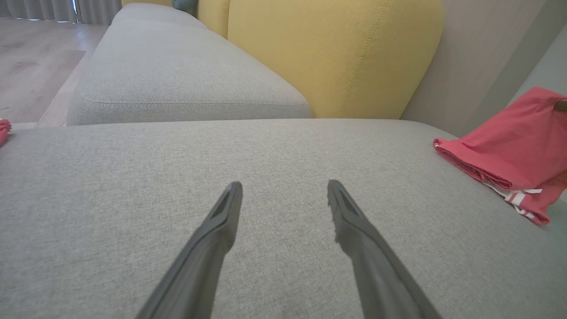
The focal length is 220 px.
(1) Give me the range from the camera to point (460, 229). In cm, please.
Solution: 21.9 centimetres
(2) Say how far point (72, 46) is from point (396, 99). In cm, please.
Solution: 239.6 centimetres
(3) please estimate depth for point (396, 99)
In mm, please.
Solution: 649 millimetres
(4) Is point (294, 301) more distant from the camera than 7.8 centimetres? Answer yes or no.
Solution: Yes
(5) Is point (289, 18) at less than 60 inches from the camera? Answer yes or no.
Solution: Yes
